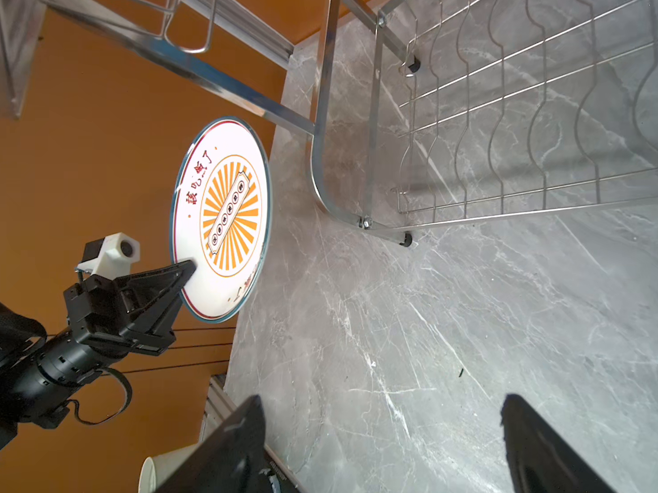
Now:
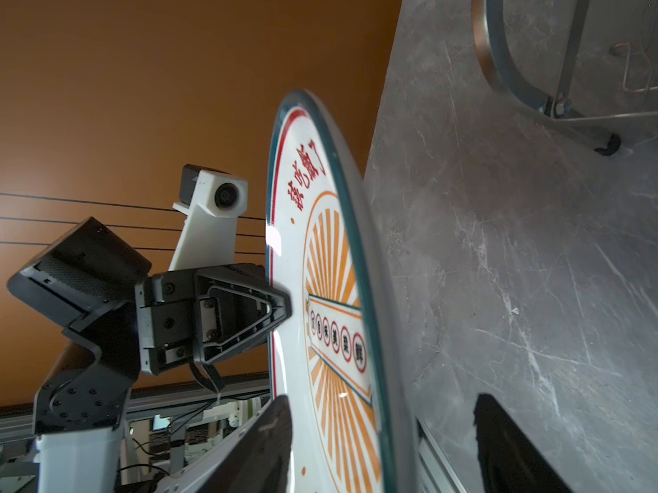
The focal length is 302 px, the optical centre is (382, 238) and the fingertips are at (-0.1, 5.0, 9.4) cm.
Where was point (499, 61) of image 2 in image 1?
[325, 202]
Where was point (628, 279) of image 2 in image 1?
[428, 322]
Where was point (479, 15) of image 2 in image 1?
[310, 176]
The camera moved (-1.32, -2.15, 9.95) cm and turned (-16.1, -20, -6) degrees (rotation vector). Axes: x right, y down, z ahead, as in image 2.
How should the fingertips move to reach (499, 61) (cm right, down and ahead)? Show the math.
In image 1: (325, 202)
Lens distortion: small
Corrected for the turn = (325, 202) rotated by (16.1, 20, 6) degrees = (441, 109)
Parallax in x = 441 − 499 = -58 px
Pixels from centre = 441 − 382 = 59 px
Depth = (focal length × move right − pixels from centre × move ahead) / parallax = (302 × (-1.32) − 59 × 9.95) / (-58) = (-398.64 − 587.05) / (-58) = -985.69 / (-58) = 17.0 cm
Right of the camera ≈ 6.6 cm
Down from the camera ≈ -9.3 cm
From the fingertips = (right, down, depth) − fingertips = (6.6, -9.3, 17.0) − (-0.1, 5.0, 9.4) = (6.7, -14.3, 7.6) cm
Would the fingertips close on that exact spot? no
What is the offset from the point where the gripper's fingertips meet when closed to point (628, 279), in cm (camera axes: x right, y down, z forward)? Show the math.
In image 1: (428, 322)
Lens distortion: small
Corrected for the turn = (428, 322) rotated by (16.1, 20, 6) degrees = (537, 249)
Parallax in x = 537 − 628 = -91 px
Pixels from centre = 537 − 382 = 155 px
Depth = (focal length × move right − pixels from centre × move ahead) / parallax = (302 × (-1.32) − 155 × 9.95) / (-91) = (-398.64 − 1542.25) / (-91) = -1940.89 / (-91) = 21.3 cm
Right of the camera ≈ 17.4 cm
Down from the camera ≈ 2.7 cm
From the fingertips = (right, down, depth) − fingertips = (17.4, 2.7, 21.3) − (-0.1, 5.0, 9.4) = (17.5, -2.3, 11.9) cm
Would the fingertips close on that exact spot? no
